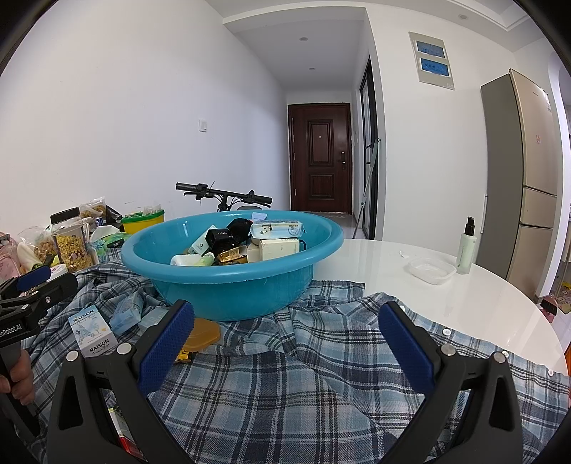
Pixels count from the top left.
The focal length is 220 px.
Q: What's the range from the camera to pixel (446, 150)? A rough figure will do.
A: roughly 1144 mm
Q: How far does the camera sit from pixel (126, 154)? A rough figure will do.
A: roughly 732 mm
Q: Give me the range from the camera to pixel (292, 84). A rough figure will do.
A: roughly 3188 mm
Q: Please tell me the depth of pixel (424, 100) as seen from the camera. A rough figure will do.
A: roughly 1077 mm
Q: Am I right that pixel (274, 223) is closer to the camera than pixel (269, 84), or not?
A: yes
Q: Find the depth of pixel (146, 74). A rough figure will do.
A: roughly 695 mm
